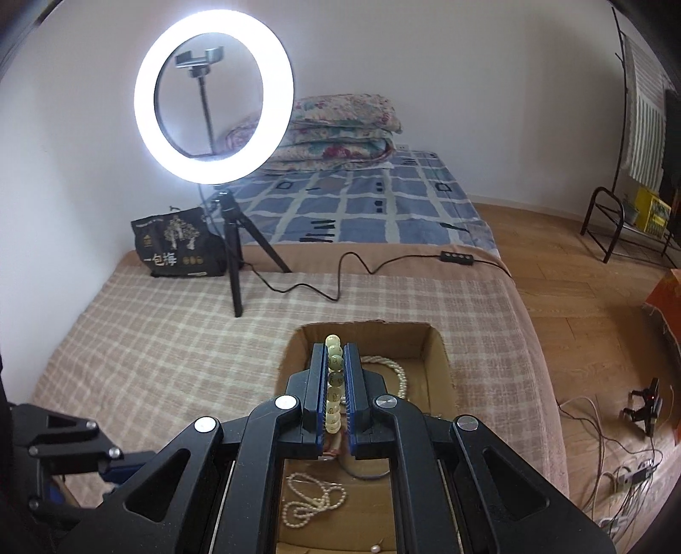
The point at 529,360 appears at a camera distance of 10.7 in.
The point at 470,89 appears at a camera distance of 38.6 in.
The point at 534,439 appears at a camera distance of 7.7 in.
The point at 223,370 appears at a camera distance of 13.0 in.
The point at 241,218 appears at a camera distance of 15.3 in.
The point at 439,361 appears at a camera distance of 10.2 in.
